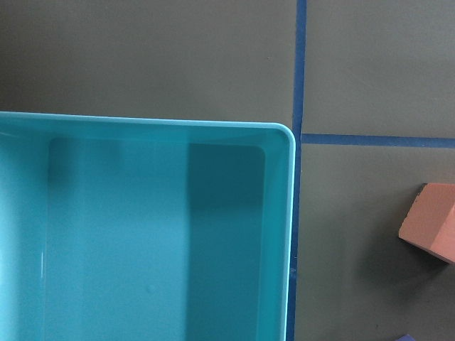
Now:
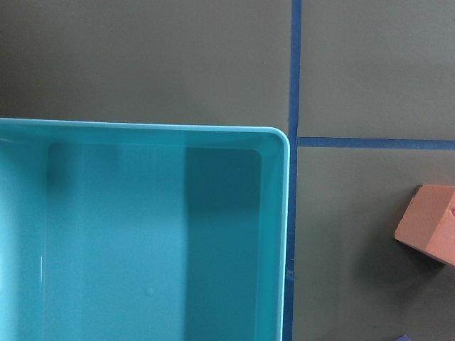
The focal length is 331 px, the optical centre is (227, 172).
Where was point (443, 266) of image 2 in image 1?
[447, 265]
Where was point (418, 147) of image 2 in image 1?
[423, 145]
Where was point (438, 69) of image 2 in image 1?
[444, 66]
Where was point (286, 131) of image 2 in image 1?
[290, 127]
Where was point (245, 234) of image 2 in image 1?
[248, 231]
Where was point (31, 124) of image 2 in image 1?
[32, 119]
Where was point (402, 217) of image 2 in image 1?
[406, 216]
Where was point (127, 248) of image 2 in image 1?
[128, 245]
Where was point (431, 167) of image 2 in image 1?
[436, 165]
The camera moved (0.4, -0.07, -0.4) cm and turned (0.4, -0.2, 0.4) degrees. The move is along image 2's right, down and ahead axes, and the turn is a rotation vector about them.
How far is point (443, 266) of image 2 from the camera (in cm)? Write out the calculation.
Same point in image 1: (447, 265)
Lens distortion: small
Without the rotation = (447, 265) rotated by (-0.4, 0.2, -0.4) degrees = (450, 266)
Disparity in x = 450 - 443 = 7 px, too small to triangulate
Depth ≈ 33.8 cm
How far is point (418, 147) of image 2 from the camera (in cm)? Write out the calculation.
Same point in image 1: (423, 145)
Lens distortion: small
Without the rotation = (423, 145) rotated by (-0.4, 0.2, -0.4) degrees = (424, 146)
Disparity in x = 424 - 418 = 6 px, too small to triangulate
Depth ≈ 33.5 cm
